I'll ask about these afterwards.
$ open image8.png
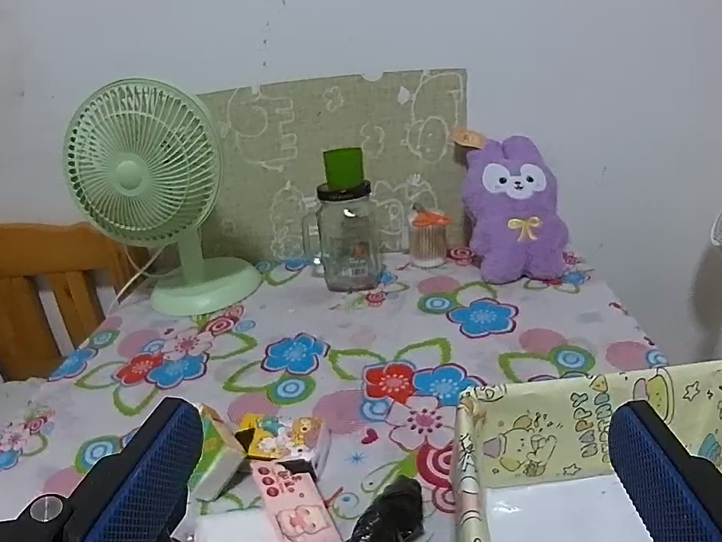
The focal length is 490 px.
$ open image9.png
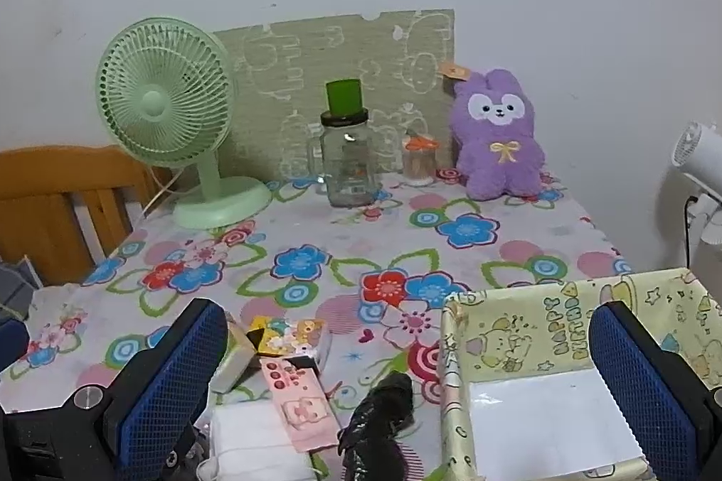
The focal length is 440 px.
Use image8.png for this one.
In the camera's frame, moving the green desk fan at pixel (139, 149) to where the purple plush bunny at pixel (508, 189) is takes 44.0cm to the right, 3.0cm down and 15.7cm forward.
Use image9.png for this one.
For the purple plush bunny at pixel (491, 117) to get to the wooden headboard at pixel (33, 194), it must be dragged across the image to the left.
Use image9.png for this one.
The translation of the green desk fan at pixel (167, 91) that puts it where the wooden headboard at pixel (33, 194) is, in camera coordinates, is 55.2cm to the left, 14.7cm down and 24.1cm forward.
